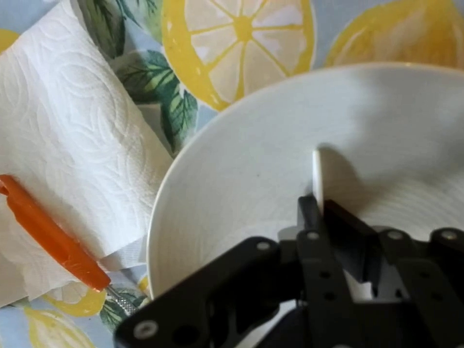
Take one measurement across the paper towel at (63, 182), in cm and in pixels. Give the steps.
Real size ≈ 14.0 cm
Endpoints: (5, 51), (97, 259)
Size in pixels = sqrt((97 - 5)^2 + (259 - 51)^2) = 227 px
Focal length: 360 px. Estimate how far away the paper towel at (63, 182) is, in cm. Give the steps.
Distance = focal length * real size / size in pixels = 360 * 14.0 / 227 = 22.2 cm
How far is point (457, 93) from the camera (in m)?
0.125
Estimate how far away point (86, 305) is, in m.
0.264
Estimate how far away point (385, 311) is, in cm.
9.2
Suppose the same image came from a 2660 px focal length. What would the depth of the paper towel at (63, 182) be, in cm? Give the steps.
Distance = focal length * real size / size in pixels = 2660 * 14.0 / 227 = 164.1 cm
